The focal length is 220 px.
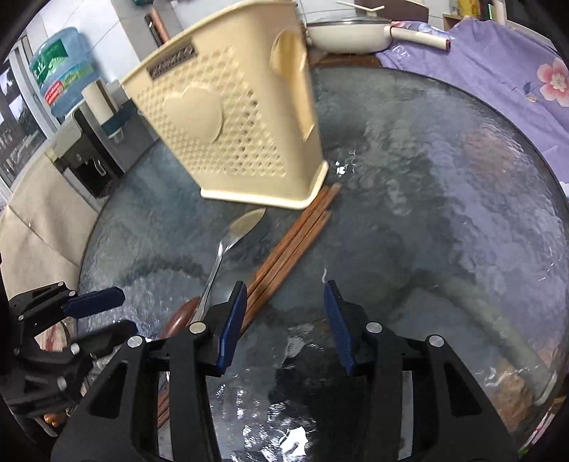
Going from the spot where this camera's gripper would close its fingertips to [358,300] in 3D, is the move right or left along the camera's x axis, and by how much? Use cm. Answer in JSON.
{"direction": "right", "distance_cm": 4.7}

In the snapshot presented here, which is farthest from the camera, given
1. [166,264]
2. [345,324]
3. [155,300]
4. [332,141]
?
[332,141]

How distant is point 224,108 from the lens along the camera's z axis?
12.0 centimetres

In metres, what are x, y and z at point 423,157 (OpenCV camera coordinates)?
(0.144, -0.075, 0.185)

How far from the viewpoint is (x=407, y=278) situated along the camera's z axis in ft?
0.421

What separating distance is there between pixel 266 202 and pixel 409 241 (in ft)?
0.406

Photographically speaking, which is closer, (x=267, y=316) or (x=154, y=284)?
(x=267, y=316)

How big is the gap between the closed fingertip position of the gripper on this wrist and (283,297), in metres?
0.020

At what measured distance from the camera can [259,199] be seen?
0.197m

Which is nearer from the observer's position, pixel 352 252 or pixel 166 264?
pixel 352 252

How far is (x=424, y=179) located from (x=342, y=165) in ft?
0.274

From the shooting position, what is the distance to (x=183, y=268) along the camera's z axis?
18.5 centimetres

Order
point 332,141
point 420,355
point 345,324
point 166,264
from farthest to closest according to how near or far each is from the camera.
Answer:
point 332,141, point 166,264, point 345,324, point 420,355

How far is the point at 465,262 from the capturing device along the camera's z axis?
11.8cm

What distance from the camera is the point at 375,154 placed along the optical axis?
8.08 inches

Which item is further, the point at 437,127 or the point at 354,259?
the point at 437,127

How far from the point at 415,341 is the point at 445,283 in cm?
7.6

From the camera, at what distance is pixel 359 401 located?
93 mm

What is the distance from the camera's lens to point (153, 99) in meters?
0.125

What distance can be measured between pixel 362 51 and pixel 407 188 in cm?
58.5

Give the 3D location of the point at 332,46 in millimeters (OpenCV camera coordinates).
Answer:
(145, -552, 474)

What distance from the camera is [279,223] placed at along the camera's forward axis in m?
0.184

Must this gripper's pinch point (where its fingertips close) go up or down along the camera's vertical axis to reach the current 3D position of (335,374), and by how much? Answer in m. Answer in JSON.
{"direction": "down", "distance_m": 0.050}

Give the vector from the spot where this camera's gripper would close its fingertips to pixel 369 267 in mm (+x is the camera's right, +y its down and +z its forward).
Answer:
(58, -11, 13)

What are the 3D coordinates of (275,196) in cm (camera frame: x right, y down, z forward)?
(-0.7, -2.8, 18.8)

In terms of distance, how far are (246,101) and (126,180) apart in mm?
402

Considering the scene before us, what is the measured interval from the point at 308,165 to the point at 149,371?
0.534 ft
